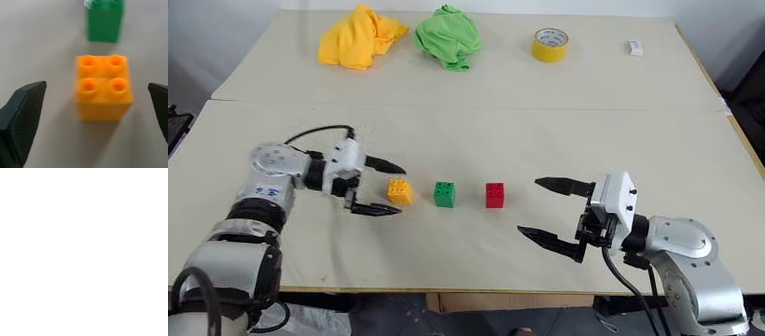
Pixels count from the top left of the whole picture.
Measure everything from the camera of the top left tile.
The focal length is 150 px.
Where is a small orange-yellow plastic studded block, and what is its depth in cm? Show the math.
Pixel: (103, 87)
Endpoints: (77, 87), (131, 87)
Size in the image = 131 - 77 = 54 px
Real size ~ 3.3 cm
Distance from the camera = focal length * real size / size in the image = 150 * 3.3 / 54 = 9.2 cm
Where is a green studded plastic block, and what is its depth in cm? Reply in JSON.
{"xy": [105, 17], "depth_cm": 13.6}
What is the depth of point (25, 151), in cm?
6.6
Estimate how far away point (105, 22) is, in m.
0.14
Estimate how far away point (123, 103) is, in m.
0.09
